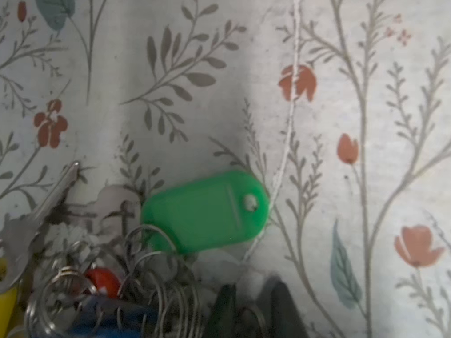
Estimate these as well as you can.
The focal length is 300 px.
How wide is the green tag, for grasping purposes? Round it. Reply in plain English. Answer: The physical width of the green tag comes out to 0.02m.
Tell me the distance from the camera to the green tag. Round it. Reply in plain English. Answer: The camera sees the green tag at a depth of 0.10m.
